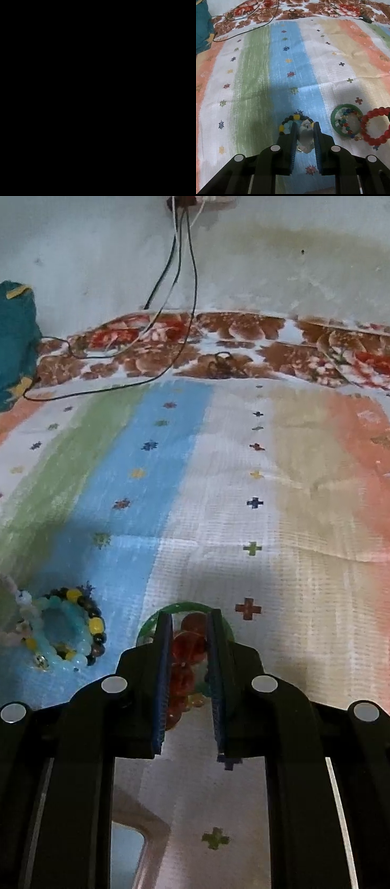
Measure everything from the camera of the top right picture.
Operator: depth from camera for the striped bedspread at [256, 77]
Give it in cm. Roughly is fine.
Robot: Roughly 31 centimetres
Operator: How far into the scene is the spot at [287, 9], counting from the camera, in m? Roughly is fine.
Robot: Roughly 0.55 metres
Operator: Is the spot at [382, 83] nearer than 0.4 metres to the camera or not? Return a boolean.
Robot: True
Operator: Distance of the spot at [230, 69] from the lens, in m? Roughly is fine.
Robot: Roughly 0.34 metres
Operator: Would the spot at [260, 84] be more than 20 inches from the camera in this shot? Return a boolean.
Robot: False
